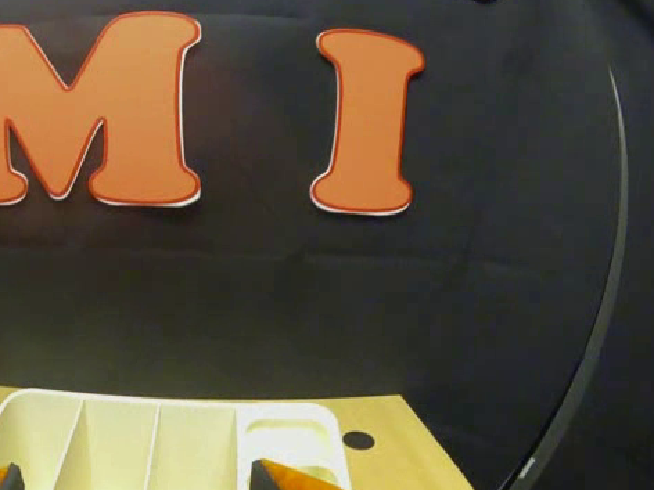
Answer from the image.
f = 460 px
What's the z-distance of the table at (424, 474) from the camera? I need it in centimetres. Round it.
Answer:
About 54 centimetres.
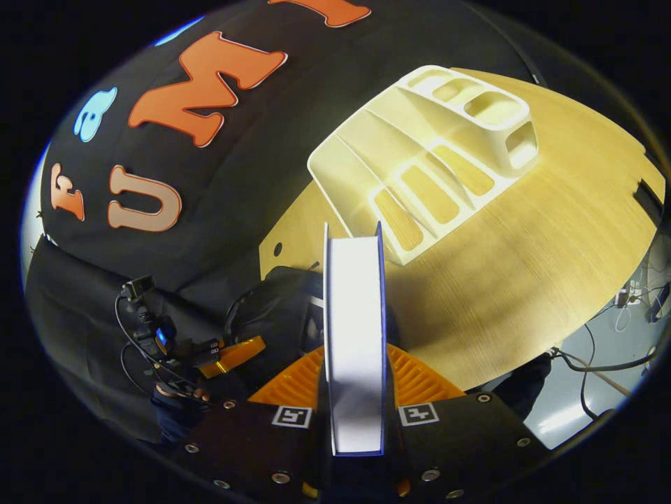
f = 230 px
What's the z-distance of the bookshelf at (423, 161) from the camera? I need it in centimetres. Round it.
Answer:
About 41 centimetres.
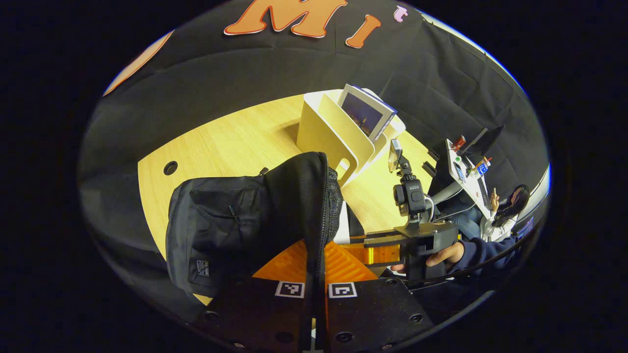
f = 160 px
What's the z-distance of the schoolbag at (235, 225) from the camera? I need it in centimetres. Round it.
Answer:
About 26 centimetres.
